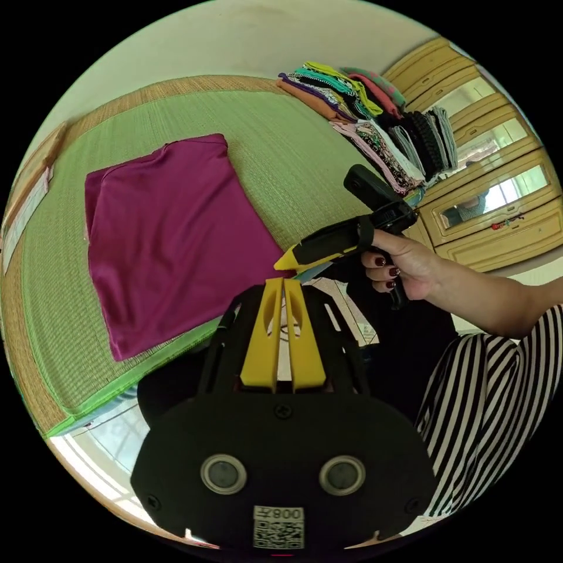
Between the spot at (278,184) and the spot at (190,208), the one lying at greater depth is the spot at (278,184).
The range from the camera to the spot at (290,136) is 51.3 centimetres.
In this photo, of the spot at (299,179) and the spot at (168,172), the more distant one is the spot at (299,179).
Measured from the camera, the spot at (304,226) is 43.6 centimetres away.
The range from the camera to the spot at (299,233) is 42.8 centimetres.
